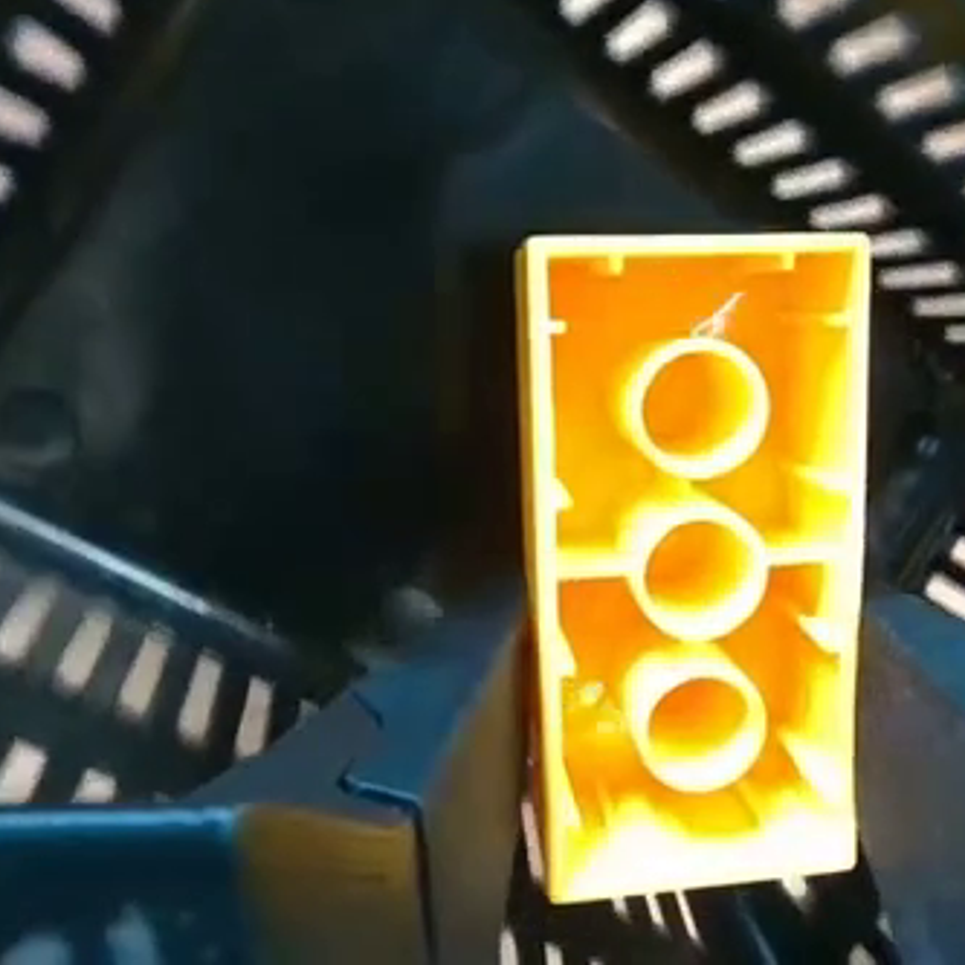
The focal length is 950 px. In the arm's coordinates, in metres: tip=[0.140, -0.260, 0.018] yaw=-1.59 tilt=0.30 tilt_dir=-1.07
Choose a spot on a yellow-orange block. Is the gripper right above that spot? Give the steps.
Yellow-orange block: pixel (694, 589)
Going straight down, the gripper lands at: (677, 607)
Error right in the picture ≈ -0.003 m
Error up in the picture ≈ 0.007 m
Picture right, in the arm's axes = (cos(yaw), sin(yaw)) = (cos(-1.59), sin(-1.59)) = (-0.019, -1.000)
Picture up, in the arm's axes = (-sin(yaw), cos(yaw)) = (1.000, -0.019)
Move = error right × picture right + error up × picture up = -0.003 × (-0.019, -1.000) + 0.007 × (1.000, -0.019) = (0.007, 0.003) m
Goal = tip + move = (0.140, -0.260) + (0.007, 0.003) = (0.147, -0.257) m
Distance to move = √(0.007² + 0.003²) = 0.008 m
Lined up (within 0.02 m)? 0.008 < 0.02, so yes
